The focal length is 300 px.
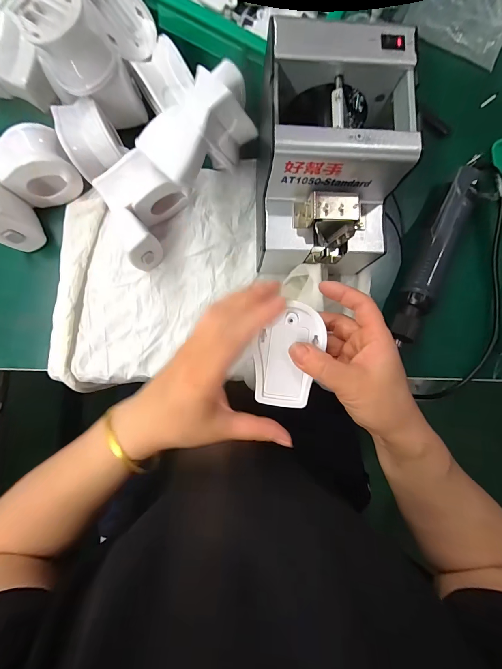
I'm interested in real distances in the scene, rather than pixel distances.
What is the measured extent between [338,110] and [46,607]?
43.9cm

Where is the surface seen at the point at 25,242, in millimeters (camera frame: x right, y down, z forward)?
(-252, -103, 339)

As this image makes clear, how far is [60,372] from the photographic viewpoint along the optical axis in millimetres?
347

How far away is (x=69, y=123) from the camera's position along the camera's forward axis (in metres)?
0.322

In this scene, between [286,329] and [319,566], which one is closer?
[286,329]

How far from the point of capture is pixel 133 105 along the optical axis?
348mm

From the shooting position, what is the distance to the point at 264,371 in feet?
0.851

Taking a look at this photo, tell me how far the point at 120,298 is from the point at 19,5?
0.954 ft

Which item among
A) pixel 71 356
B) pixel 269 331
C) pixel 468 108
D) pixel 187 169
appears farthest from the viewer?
pixel 468 108

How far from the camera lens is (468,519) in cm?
27.0

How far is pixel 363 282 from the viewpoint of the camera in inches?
14.64

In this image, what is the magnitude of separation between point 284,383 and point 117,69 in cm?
36.6

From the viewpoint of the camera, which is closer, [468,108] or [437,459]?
[437,459]

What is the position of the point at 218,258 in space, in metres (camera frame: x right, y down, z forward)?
(-0.040, -0.094, 0.375)

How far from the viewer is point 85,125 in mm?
323

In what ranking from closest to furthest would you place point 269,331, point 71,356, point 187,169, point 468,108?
point 269,331, point 187,169, point 71,356, point 468,108

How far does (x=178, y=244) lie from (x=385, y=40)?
0.272 meters

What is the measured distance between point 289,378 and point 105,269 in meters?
0.260

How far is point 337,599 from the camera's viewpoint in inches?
13.27

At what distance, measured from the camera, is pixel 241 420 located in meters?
0.241

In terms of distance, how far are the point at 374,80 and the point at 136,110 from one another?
26.1cm

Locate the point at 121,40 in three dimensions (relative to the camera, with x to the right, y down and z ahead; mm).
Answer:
(-145, -329, 338)

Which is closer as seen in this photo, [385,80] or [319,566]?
[385,80]
